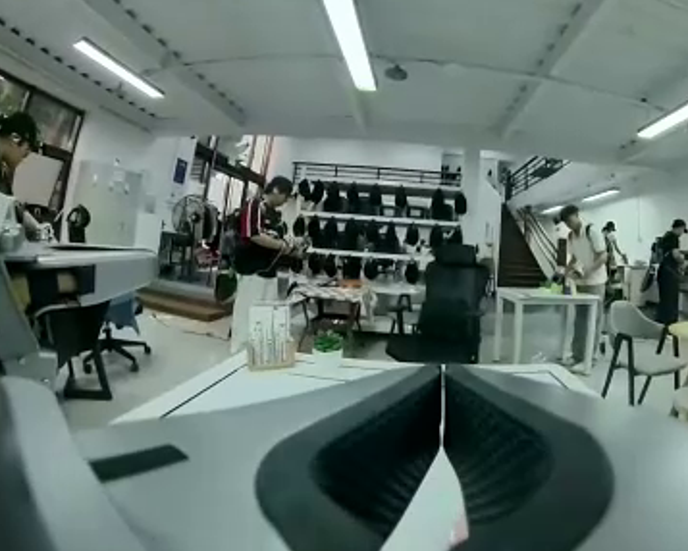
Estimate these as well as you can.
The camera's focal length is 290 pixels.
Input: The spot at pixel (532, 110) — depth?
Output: about 2.54 metres
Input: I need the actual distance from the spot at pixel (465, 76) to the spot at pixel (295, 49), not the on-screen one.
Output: about 1.72 metres
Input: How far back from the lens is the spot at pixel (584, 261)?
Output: about 2.09 metres
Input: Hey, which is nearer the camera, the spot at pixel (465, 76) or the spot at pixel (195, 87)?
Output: the spot at pixel (465, 76)
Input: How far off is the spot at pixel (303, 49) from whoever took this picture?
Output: about 2.36 metres
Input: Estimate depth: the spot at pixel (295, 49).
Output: about 2.38 metres
